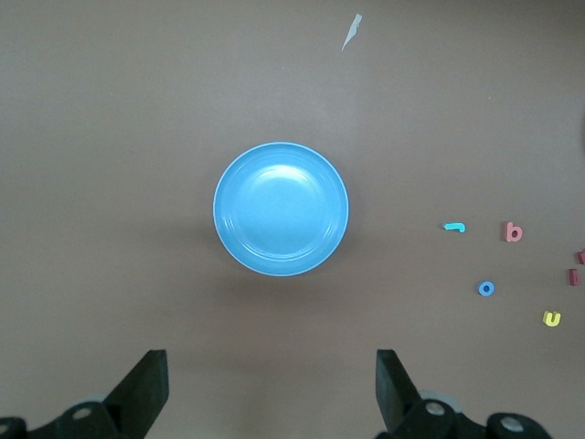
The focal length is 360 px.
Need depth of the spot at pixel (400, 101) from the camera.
approx. 52.1 cm
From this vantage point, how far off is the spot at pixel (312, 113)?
approx. 51.9 cm
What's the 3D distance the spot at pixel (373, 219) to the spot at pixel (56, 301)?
approx. 51.3 cm
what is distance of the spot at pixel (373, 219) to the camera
approx. 55.0 cm
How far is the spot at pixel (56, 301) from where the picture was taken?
approx. 55.2 cm
